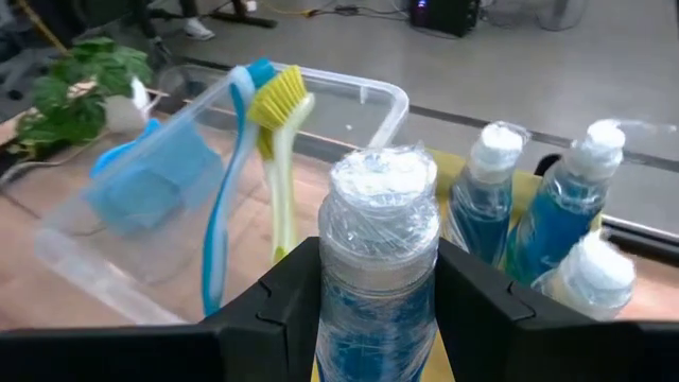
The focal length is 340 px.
Q: how far away is the spot at pixel (499, 283) from the camera in this shot
A: The z-distance from the camera to the spot at pixel (499, 283) is 73 mm.
Q: How far back from the lens is the spot at pixel (284, 36)?
A: The picture puts the spot at pixel (284, 36) at a depth of 2753 mm.
Q: Between the spot at pixel (121, 92) and the spot at pixel (67, 131), what's the distance?
A: A straight line from the spot at pixel (121, 92) to the spot at pixel (67, 131) would be 89 mm long.
Q: Are the camera and the spot at pixel (121, 92) less than 300 mm apart? Write 1 for yes and 0 for no.
A: 0
Q: is the spot at pixel (67, 131) closer than 800 mm to the camera
Write 1 for yes and 0 for no.
A: 1
